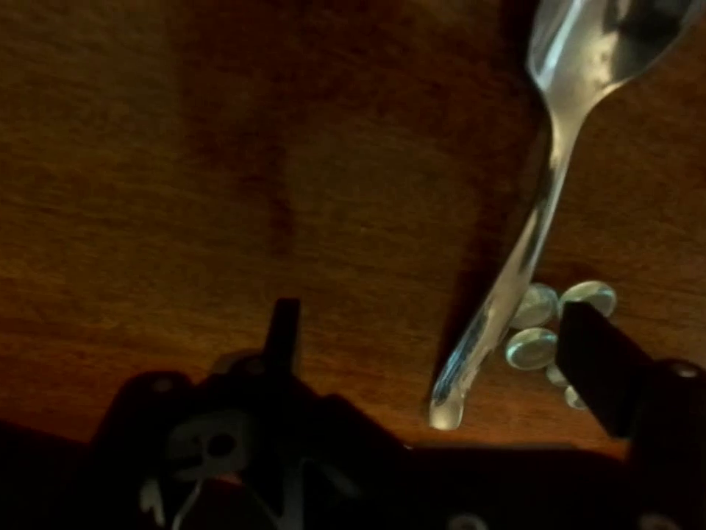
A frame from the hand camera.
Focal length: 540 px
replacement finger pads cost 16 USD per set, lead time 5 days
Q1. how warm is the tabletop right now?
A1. Can't tell from a photo.

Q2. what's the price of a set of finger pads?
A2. A set of finger pads costs 16 USD.

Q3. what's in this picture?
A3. A shiny metal spoon lies on a brown wooden surface next to a few clear, rounded glass-like pieces, with black gripper parts along the bottom.

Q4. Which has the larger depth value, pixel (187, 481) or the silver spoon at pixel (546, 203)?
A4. The silver spoon at pixel (546, 203).

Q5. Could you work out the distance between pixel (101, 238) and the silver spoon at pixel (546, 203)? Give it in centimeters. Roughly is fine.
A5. ~13 cm.

